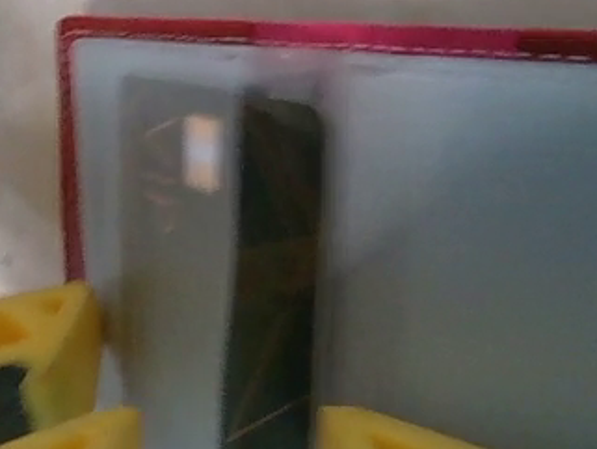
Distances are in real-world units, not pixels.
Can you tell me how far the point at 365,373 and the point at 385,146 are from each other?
0.104 ft

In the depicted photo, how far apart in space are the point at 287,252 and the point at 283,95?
0.92 inches

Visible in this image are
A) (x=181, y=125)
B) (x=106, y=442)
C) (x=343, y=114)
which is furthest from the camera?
(x=181, y=125)

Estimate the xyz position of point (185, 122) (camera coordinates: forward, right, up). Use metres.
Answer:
(0.123, -0.019, 0.017)

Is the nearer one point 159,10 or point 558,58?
point 558,58

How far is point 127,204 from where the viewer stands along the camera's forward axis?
0.14 m

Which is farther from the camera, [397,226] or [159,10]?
[159,10]

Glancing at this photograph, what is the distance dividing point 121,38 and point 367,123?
0.06 metres

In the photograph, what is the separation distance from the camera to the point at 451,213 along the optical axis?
0.09 meters

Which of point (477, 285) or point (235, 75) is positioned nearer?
point (477, 285)

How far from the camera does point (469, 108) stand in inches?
3.55

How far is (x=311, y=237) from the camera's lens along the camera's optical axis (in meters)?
0.11

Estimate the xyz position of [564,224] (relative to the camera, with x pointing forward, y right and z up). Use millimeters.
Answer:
(84, 29, 0)

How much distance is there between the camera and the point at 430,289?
3.79 inches

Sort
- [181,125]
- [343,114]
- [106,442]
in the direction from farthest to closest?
[181,125]
[343,114]
[106,442]

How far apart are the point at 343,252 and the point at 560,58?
39 millimetres

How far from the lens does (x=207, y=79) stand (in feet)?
0.39

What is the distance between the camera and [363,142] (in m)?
0.10

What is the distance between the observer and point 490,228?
90mm

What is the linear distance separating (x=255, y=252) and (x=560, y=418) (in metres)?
0.05

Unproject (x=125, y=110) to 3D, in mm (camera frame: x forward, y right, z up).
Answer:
(136, -33, 22)

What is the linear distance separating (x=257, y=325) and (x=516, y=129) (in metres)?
0.05

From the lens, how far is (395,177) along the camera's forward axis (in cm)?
9.7
